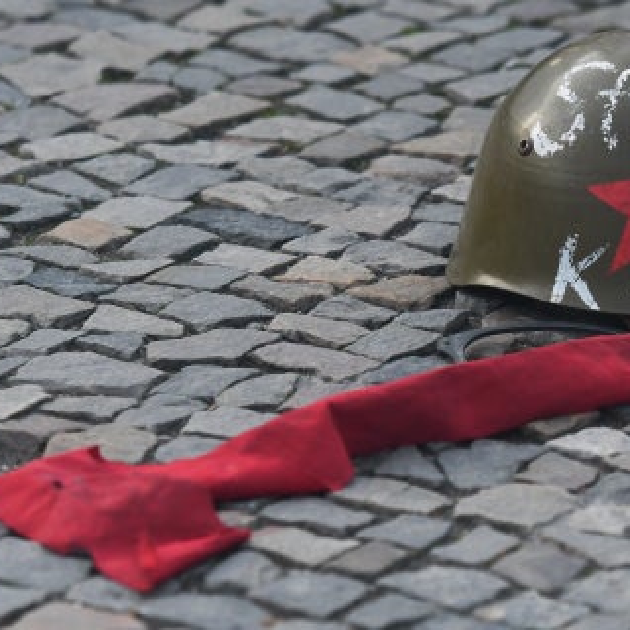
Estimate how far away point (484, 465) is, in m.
5.02
